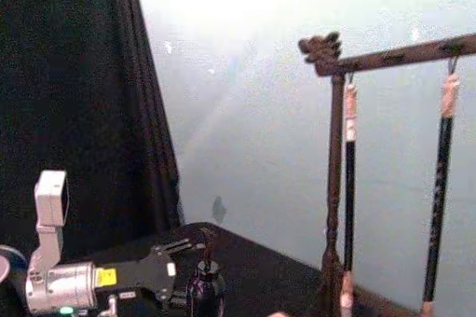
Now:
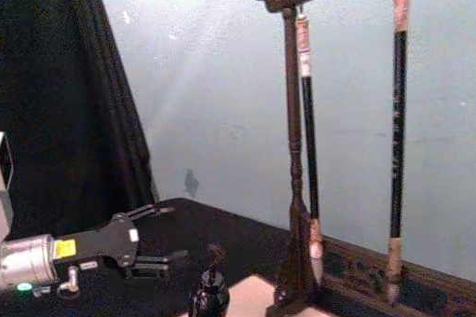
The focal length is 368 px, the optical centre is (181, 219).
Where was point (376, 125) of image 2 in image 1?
[412, 179]
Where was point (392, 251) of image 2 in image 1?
[424, 314]
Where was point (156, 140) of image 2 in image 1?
[187, 165]
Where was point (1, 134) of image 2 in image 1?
[63, 174]
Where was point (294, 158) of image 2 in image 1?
[331, 210]
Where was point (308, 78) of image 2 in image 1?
[352, 143]
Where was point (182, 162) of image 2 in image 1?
[212, 190]
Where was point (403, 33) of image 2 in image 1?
[450, 118]
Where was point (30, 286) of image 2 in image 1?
[71, 310]
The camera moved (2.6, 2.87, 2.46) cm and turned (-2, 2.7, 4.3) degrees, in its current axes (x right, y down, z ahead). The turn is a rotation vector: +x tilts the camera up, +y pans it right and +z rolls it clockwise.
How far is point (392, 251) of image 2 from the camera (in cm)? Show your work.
Match in image 1: (424, 314)
Lens distortion: small
Without the rotation = (424, 314) rotated by (2, -2.7, -4.3) degrees = (404, 281)
Disparity in y = 281 - 251 = 30 px
Pixels from centre = 281 - 219 = 62 px
Depth = (focal length * move down - pixels from centre * move ahead) / disparity = (368 * 2.87 - 62 * 2.46) / 30 = (1056.16 - 152.52) / 30 = 903.64 / 30 = 30.1 cm
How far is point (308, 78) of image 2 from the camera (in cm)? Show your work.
Match in image 1: (352, 143)
Lens distortion: small
Without the rotation = (352, 143) rotated by (2, -2.7, -4.3) degrees = (326, 119)
Disparity in y = 119 - 78 = 41 px
Pixels from centre = 119 - 219 = -100 px
Depth = (focal length * move down - pixels from centre * move ahead) / disparity = (368 * 2.87 - (-100) * 2.46) / 41 = (1056.16 - (-246)) / 41 = 1302.16 / 41 = 31.8 cm
